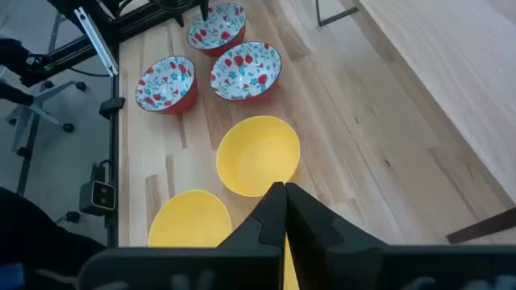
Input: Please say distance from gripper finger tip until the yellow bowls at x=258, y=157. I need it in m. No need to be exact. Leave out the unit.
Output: 0.29
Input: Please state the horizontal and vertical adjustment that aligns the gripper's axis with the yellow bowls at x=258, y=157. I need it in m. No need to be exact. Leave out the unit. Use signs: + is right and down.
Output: (-0.01, 0.10)
